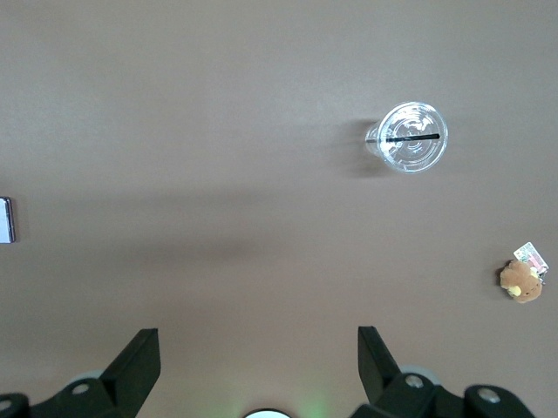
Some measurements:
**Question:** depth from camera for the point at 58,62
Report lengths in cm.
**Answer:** Its depth is about 58.0 cm.

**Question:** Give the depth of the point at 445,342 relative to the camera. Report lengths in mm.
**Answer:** It's about 681 mm away.

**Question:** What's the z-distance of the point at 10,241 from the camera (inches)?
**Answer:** Its depth is about 24.7 in.

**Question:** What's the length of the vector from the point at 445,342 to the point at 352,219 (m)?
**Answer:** I get 0.325 m.

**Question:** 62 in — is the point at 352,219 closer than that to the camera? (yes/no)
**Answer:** Yes.

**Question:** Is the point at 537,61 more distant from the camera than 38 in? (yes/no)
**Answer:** No.

